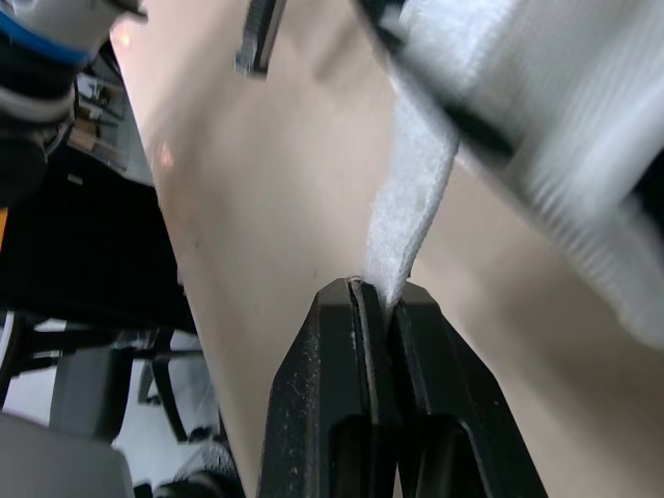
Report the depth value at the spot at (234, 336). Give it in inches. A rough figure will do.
It's about 7 in away.
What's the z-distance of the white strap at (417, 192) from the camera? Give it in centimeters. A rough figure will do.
The camera is 8 cm from the white strap at (417, 192).
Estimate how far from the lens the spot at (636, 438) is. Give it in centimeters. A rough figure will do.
Its depth is about 8 cm.
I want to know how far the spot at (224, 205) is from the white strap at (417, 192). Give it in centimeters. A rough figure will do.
My estimate is 14 cm.
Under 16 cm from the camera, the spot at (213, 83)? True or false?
False.
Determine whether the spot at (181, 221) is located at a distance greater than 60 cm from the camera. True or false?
False.
